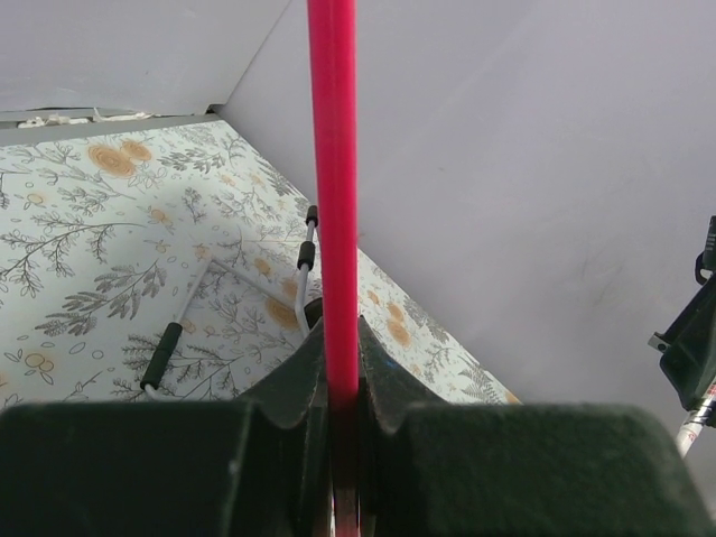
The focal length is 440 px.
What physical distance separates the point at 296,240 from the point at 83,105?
251mm

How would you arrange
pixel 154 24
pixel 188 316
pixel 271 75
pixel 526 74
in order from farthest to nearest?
pixel 271 75 > pixel 526 74 > pixel 154 24 > pixel 188 316

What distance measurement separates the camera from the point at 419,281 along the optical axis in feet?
2.23

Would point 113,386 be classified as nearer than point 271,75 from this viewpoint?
Yes

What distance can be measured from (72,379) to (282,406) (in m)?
0.22

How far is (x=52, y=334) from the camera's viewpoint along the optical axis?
243 millimetres

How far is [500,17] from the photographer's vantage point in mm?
545

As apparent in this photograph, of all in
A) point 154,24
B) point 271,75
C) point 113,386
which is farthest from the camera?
point 271,75

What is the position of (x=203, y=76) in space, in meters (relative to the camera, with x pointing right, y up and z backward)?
(-0.197, 0.244, -0.553)

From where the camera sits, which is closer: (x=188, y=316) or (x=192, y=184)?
(x=188, y=316)

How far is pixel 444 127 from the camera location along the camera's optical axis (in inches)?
23.64

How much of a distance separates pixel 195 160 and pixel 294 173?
204 millimetres

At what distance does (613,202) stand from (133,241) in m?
0.58

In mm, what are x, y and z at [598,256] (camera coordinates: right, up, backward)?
(336, 17, -616)

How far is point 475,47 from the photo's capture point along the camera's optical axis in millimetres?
561

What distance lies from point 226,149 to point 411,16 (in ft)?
0.96

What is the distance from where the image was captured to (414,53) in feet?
1.90

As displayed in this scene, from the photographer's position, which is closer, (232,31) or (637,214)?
(232,31)

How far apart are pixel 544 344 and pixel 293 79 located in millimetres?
545

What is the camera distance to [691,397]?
11.91 inches

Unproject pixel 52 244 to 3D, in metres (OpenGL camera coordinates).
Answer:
(-0.202, 0.016, -0.283)

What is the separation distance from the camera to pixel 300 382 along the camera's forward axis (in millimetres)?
88

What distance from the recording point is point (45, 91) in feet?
1.22
